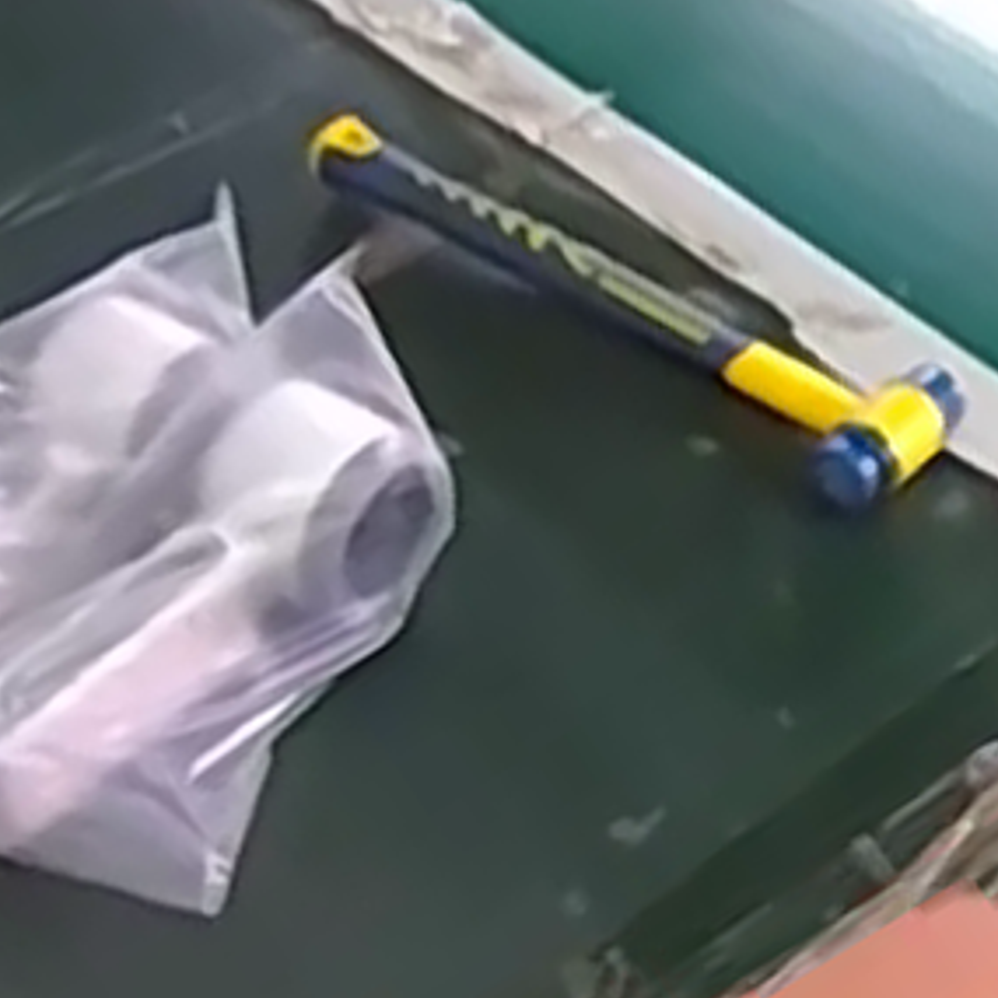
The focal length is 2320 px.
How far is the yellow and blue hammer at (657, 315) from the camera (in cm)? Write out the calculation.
Opposite edges: (308, 153), (953, 435)
True size parallel to the image plane ≈ 23.3 cm
Size in pixels = √((953 - 308)² + (435 - 153)²) = 704 px
Depth = focal length · true size / size in pixels = 2320 · 23.3 / 704 = 76.8 cm
